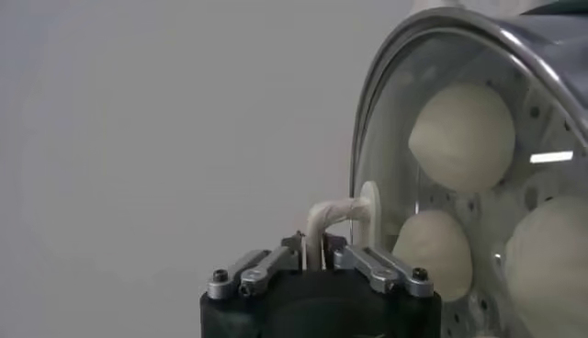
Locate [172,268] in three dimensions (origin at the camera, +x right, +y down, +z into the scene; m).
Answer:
(-0.219, 0.174, 0.534)

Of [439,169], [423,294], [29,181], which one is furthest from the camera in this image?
[29,181]

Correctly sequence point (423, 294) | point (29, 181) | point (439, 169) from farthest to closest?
point (29, 181) → point (439, 169) → point (423, 294)

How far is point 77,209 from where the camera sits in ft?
1.718

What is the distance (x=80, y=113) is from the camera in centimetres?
52.2

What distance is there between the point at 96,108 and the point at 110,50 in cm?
10.4

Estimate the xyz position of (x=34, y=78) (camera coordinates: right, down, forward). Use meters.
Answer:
(-0.451, -0.158, 0.516)

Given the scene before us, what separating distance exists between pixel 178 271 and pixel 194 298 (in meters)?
0.055

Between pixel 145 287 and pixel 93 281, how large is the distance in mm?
91

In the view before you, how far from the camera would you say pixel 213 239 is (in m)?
0.538

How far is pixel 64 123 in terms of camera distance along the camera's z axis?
1.709 ft

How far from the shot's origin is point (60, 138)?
0.521 m

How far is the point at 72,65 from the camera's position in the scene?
1.706 feet

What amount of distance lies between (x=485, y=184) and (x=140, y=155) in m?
0.519

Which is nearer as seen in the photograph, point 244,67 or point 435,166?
point 435,166

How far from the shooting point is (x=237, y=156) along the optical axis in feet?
1.760

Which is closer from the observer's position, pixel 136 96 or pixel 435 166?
pixel 435 166

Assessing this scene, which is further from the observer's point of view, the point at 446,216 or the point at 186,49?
the point at 186,49

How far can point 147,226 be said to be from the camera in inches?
20.96

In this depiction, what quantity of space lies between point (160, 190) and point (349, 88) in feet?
1.254

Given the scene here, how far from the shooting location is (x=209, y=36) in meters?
0.532

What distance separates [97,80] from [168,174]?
0.204 metres

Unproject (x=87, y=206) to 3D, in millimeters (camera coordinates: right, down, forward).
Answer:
(-365, 63, 526)
